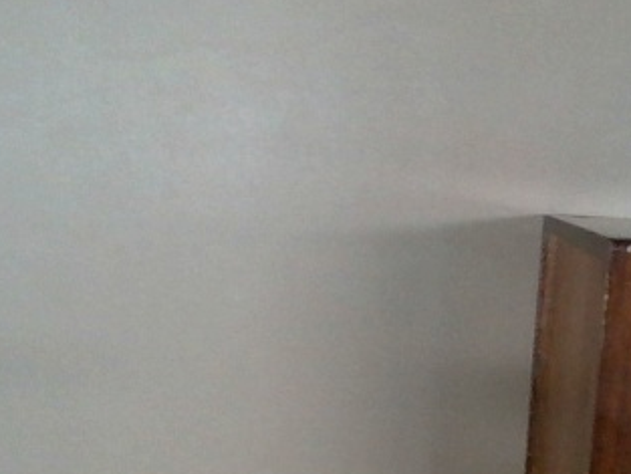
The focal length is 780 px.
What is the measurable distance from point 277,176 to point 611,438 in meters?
0.31

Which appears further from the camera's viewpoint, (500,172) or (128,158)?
(128,158)

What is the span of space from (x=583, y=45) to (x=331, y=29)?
17.3 cm

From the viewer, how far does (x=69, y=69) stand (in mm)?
585

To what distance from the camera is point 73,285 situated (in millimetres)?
597

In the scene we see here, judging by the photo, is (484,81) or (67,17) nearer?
(484,81)

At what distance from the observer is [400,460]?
569 millimetres

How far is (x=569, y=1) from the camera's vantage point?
528 millimetres

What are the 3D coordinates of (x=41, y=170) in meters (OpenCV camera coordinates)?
(-0.190, -0.045, 0.594)

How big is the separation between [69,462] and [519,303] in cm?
35.8

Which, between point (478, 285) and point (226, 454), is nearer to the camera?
point (478, 285)

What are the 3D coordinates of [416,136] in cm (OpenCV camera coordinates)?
(7.1, -7.0, 55.1)

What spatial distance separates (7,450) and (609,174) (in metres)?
0.49

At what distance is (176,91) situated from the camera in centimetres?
57.5

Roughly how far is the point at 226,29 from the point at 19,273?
0.756 ft

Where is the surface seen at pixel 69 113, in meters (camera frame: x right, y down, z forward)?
(-0.168, -0.083, 0.587)

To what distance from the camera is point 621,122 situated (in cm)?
52.8

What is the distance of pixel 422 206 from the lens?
0.55 metres

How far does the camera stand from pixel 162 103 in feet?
1.89

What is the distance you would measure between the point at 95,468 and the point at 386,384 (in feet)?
0.76

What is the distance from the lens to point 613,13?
0.52 metres
